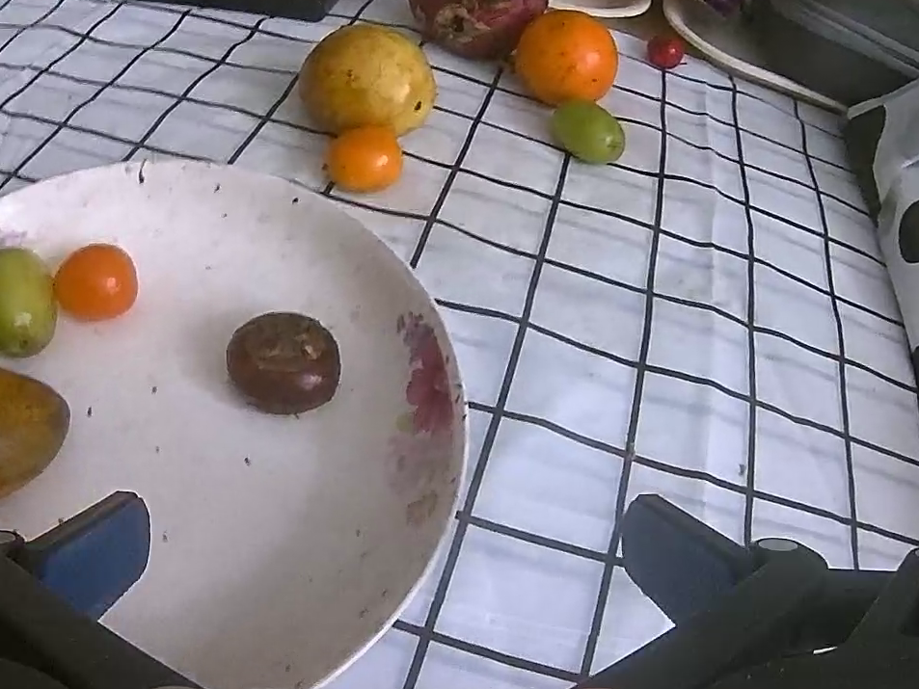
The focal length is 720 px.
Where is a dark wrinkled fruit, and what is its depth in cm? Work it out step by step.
Pixel: (284, 362)
Endpoints: (227, 364), (340, 364)
Size in the image = 340 - 227 = 113 px
True size: about 3.5 cm
Distance = focal length * true size / size in the image = 720 * 3.5 / 113 = 22.3 cm
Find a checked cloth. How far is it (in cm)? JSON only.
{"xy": [639, 281], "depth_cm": 28.4}
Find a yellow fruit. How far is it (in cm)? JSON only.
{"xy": [365, 80], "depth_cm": 29.0}
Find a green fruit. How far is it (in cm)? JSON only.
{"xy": [587, 130], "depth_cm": 32.0}
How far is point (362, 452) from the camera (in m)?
0.21
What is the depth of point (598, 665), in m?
0.18
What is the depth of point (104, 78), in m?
0.35
